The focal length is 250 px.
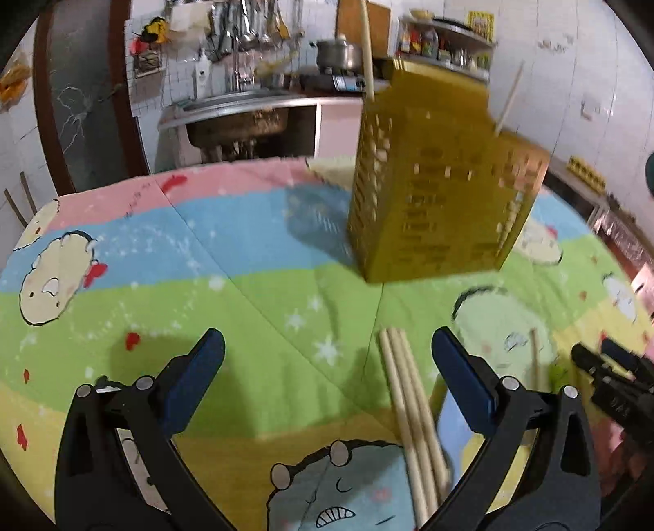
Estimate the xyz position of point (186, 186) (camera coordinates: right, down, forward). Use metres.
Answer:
(-0.177, -0.093, 0.272)

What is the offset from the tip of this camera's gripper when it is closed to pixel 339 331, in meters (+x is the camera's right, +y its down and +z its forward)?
(0.008, 0.012, 0.031)

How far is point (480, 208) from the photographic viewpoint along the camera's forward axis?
0.524ft

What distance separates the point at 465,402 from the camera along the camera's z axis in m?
0.071

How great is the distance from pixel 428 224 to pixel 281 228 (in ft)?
0.420

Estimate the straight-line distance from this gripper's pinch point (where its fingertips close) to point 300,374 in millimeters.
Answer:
37

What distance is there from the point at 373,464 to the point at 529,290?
0.714 ft

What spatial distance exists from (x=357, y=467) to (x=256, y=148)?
1.409 meters

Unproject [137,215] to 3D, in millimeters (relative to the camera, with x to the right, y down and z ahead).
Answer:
(-223, -53, 232)

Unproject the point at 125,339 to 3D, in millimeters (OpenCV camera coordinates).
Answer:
(-146, 58, 133)

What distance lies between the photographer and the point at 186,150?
0.911m

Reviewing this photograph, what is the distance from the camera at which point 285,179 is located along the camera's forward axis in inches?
11.25

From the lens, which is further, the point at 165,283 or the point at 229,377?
the point at 165,283

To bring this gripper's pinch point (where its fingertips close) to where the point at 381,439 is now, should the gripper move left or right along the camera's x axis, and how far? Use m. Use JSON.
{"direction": "right", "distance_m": 0.030}

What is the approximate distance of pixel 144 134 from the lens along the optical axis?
0.977 m

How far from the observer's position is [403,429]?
113 millimetres

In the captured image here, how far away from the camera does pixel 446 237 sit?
17.3cm

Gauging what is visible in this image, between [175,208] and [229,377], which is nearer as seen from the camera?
[229,377]

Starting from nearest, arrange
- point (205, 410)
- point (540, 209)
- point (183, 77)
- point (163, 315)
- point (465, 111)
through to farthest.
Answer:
point (205, 410) → point (163, 315) → point (465, 111) → point (540, 209) → point (183, 77)

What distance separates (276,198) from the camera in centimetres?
25.8

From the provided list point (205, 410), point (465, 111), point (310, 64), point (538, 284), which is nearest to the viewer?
point (205, 410)

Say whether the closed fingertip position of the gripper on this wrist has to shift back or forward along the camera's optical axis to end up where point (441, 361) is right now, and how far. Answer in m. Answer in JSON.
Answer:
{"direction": "back", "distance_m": 0.033}

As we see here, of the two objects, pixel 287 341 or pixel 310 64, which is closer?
pixel 287 341

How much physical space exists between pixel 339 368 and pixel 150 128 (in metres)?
1.491

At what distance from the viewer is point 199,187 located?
0.269 meters

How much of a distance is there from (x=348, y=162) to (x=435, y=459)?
332 mm
